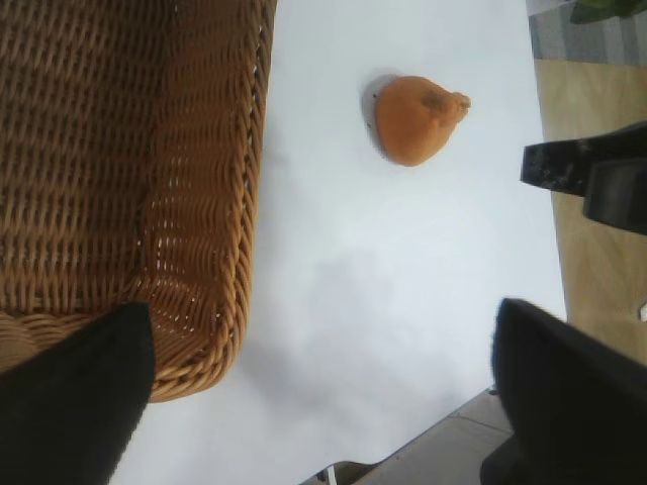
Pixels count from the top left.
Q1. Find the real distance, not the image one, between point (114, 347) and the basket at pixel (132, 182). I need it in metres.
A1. 0.22

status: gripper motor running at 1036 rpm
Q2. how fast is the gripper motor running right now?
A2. the gripper motor is running at 1036 rpm.

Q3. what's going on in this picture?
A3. black gripper parts are over a white table that has a brown wicker basket on the left and a rounded orange-brown object near the top.

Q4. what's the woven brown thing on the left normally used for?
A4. holding or carrying things

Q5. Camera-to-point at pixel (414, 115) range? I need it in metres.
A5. 0.45

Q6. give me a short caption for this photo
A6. a wicker basket and a small orange-brown item on a white tabletop.

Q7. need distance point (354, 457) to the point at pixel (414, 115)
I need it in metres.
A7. 0.29

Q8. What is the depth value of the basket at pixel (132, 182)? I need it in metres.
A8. 0.31

